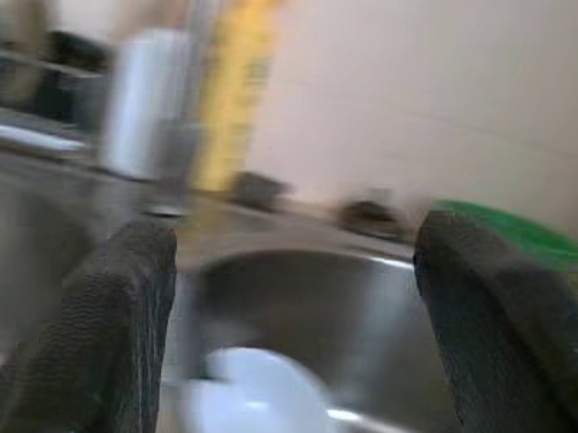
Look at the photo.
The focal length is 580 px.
Point column 183, row 158 from point column 19, row 216, distance?
A: 275 mm
B: 137 mm

B

What depth does the camera see point column 197, row 325 at?
A: 655 mm
B: 384 mm

B

whether point column 122, row 271 is farther from the viewer than point column 236, row 76
A: Yes
B: No

B

is point column 361, row 76 closer than 300 mm to the camera
A: No
B: Yes

A

Point column 183, row 158 is less than 300 mm from camera, true?
A: No
B: Yes

A

How far off is point column 122, row 271 from point column 236, row 76?
A: 443 mm
B: 108 mm
C: 54 mm
D: 219 mm

A

depth from camera for point column 7, row 64
A: 827 mm
B: 450 mm

B

distance from camera to point column 19, row 216?
A: 649 mm
B: 299 mm
C: 441 mm
D: 957 mm

C

